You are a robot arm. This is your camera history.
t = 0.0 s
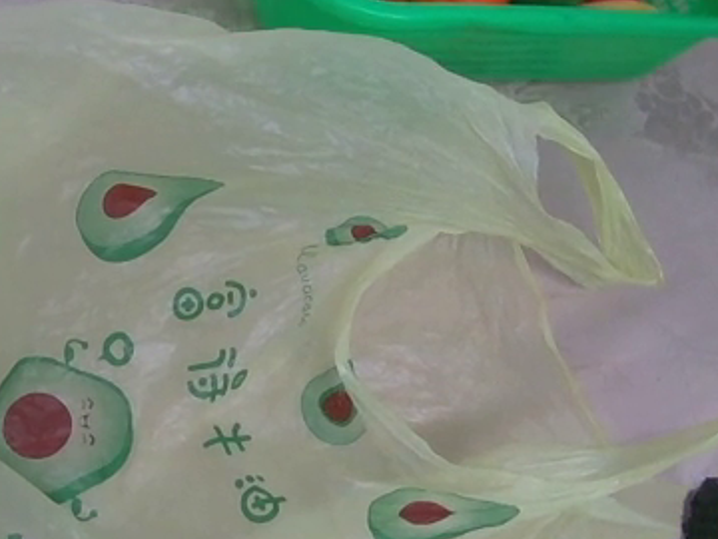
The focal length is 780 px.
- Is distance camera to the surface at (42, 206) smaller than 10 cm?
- No.
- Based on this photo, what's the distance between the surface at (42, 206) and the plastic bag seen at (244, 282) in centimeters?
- 10.2 cm.
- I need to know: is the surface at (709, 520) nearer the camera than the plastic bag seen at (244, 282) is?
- Yes.
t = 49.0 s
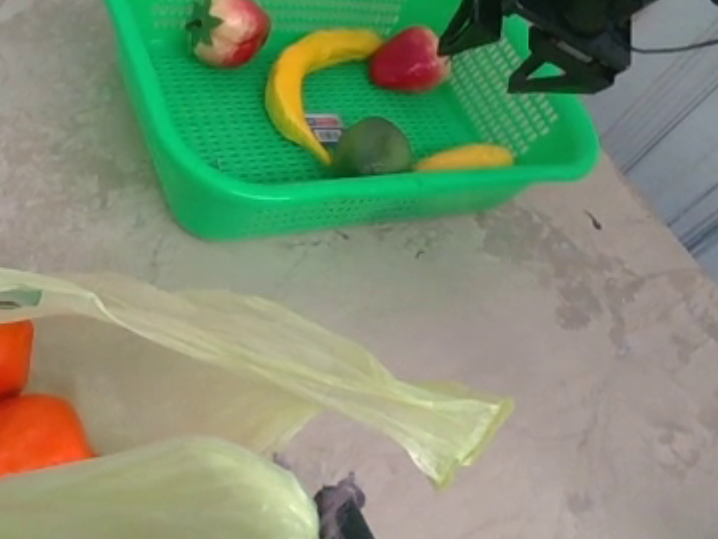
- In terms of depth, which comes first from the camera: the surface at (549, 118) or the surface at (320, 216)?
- The surface at (320, 216).
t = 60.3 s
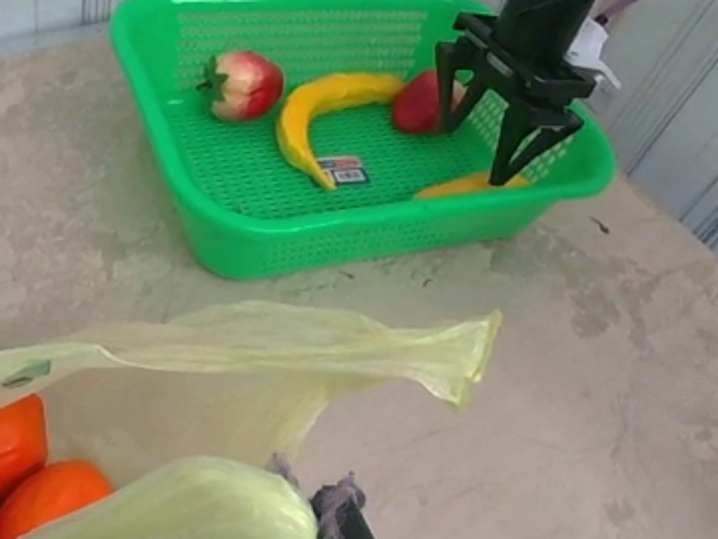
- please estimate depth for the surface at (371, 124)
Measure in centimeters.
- 72.5 cm.
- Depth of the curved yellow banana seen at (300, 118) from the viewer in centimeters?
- 65.6 cm.
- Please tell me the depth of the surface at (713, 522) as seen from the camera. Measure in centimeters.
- 56.8 cm.
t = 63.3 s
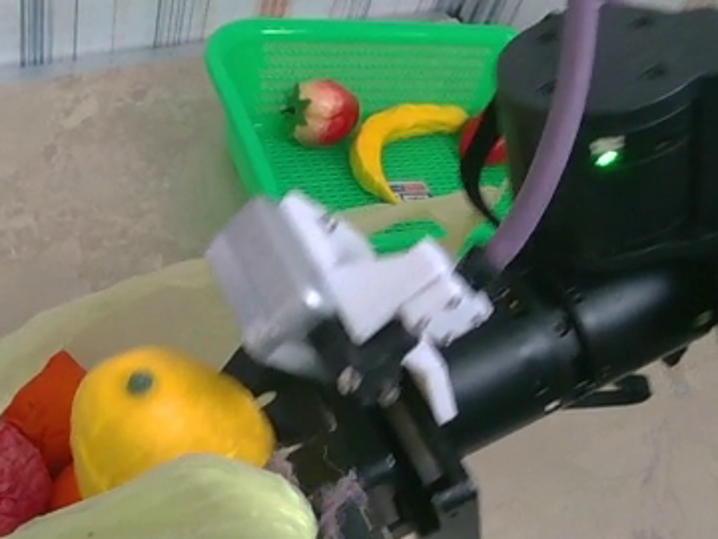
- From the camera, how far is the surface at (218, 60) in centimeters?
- 60.7 cm.
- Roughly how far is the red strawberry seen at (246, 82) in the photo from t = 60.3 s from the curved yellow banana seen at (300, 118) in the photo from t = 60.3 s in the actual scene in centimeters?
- 5.5 cm.
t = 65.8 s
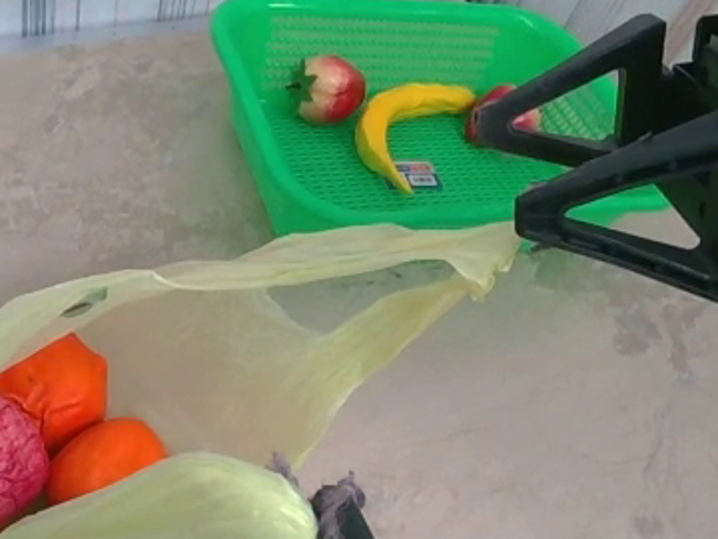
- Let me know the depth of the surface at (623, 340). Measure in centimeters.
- 66.6 cm.
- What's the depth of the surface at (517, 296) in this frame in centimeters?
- 65.8 cm.
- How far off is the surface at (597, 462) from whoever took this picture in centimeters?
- 57.7 cm.
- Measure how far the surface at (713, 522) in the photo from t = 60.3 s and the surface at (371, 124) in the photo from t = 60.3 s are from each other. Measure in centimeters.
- 42.2 cm.
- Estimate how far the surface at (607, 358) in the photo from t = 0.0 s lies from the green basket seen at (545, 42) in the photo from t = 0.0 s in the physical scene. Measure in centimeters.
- 18.8 cm.
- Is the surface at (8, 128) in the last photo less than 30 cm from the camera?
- No.
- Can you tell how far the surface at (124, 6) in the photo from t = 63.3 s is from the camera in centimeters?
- 72.6 cm.
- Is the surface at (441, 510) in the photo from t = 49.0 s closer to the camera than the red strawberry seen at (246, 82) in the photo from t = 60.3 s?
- Yes.
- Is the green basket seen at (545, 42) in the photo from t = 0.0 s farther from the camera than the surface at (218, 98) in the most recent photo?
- No.
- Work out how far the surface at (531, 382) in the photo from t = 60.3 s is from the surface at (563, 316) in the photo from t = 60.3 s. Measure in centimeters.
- 8.2 cm.
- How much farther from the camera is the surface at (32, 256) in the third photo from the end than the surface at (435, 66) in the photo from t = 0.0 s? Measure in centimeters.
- 15.2 cm.
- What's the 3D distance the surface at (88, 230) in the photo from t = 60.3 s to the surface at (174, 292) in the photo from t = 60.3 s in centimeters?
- 8.1 cm.
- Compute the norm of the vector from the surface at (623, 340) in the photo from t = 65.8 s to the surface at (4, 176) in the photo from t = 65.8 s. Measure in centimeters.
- 51.1 cm.
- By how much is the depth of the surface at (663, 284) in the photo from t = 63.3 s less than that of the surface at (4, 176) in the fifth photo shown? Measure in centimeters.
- 29.7 cm.
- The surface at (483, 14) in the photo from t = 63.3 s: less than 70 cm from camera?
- No.
